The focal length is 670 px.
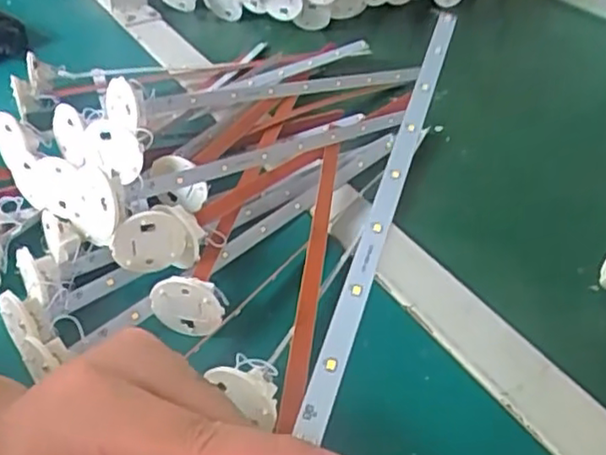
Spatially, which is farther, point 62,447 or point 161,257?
point 161,257

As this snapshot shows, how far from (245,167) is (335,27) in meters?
0.345

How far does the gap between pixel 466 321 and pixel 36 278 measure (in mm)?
231

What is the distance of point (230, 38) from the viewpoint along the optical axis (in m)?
0.730

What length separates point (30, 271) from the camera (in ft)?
1.163

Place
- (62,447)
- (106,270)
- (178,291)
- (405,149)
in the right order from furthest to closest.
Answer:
(106,270), (178,291), (405,149), (62,447)

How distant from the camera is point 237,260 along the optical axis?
1.297 feet

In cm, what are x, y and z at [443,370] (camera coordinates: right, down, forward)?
(7.0, 7.2, 33.7)

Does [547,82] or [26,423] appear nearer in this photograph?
[26,423]

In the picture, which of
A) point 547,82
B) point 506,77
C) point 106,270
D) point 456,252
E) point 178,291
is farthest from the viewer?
point 506,77

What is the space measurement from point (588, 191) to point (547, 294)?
10.3cm

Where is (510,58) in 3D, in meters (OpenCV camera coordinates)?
(0.240, -0.195, 0.780)

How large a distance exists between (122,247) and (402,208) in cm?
18.7

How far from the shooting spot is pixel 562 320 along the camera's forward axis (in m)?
0.409

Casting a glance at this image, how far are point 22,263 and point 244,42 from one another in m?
0.428

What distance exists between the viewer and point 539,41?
30.69 inches

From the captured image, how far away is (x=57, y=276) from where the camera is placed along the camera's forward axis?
0.374 metres

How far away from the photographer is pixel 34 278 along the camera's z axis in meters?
0.350

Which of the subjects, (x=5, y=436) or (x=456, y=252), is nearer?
(x=5, y=436)

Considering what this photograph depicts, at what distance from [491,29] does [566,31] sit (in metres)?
0.102

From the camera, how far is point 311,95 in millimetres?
539

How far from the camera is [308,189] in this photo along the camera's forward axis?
17.74 inches

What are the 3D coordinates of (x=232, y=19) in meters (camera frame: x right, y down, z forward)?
(-0.076, -0.225, 0.725)
